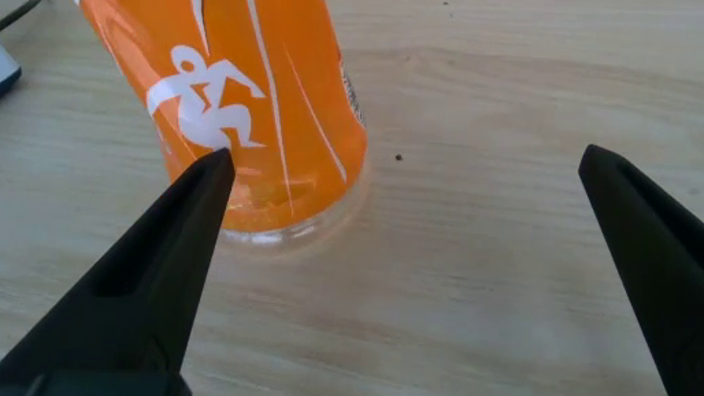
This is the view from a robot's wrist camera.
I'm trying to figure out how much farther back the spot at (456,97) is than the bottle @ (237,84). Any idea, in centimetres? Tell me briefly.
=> It's 9.3 cm deeper.
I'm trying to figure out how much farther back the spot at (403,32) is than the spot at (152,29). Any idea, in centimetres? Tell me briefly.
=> It's 14.5 cm deeper.
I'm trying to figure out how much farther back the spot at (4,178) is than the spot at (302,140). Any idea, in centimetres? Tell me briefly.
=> It's 8.8 cm deeper.
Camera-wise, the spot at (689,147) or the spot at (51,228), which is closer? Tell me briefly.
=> The spot at (689,147) is closer.
